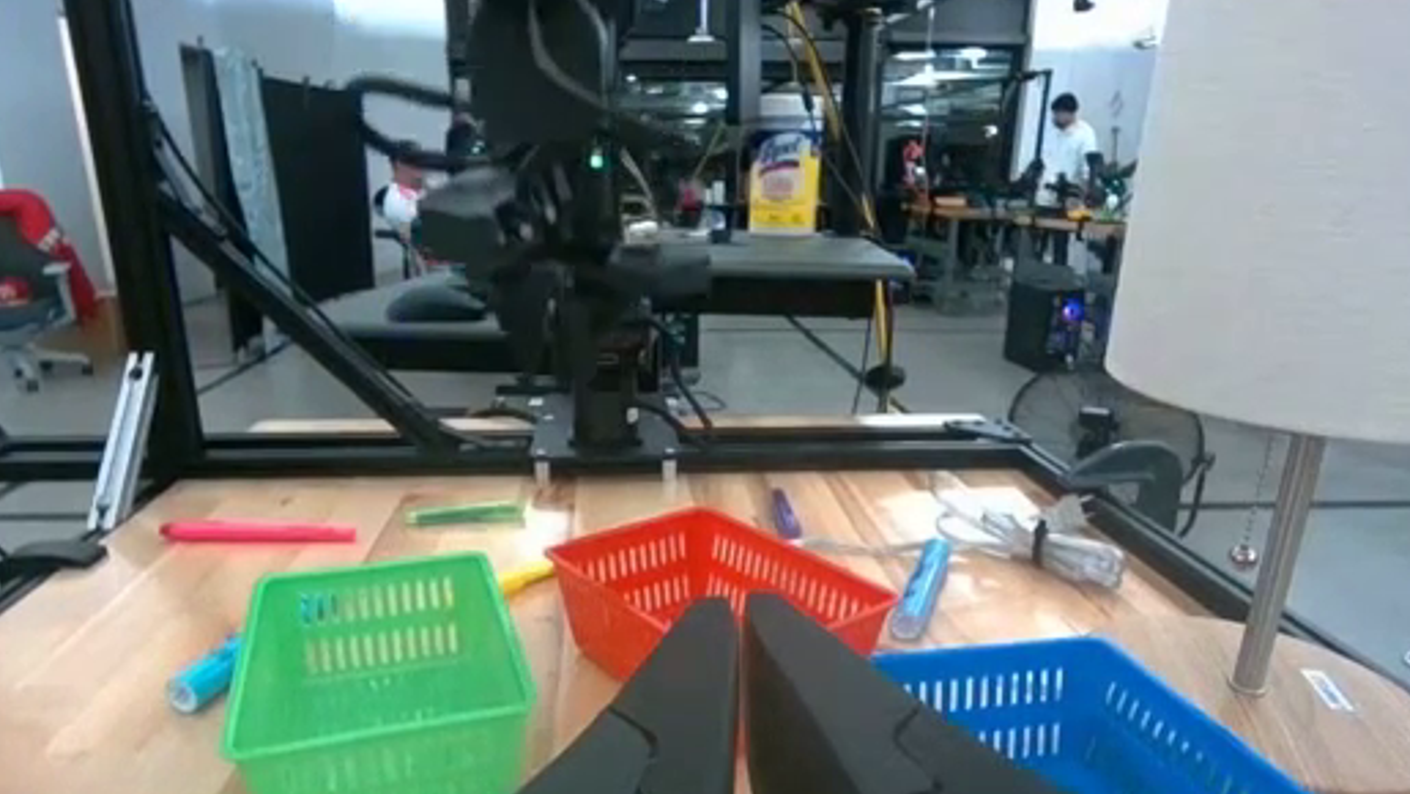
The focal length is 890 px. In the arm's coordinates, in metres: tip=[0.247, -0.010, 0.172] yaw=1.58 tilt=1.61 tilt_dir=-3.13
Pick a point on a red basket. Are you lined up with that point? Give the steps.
Red basket: pixel (652, 565)
Where the gripper would land if lowered vertically: below the image
Offset right in the image ≈ -0.010 m
Offset up in the image ≈ 0.371 m
Image right, in the arm's axes = (cos(yaw), sin(yaw)) = (cos(1.58), sin(1.58)) = (-0.009, 1.000)
Image up, in the arm's axes = (-sin(yaw), cos(yaw)) = (-1.000, -0.009)
Move = offset right · image right + offset up · image up = -0.010 · (-0.009, 1.000) + 0.371 · (-1.000, -0.009) = (-0.371, -0.013) m
Goal = tip + move = (0.247, -0.010) + (-0.371, -0.013) = (-0.124, -0.023) m
Length of the move = √((-0.371)² + (-0.013)²) = 0.371 m
Lined up (within 0.02 m)? 0.371 ≥ 0.02, so no
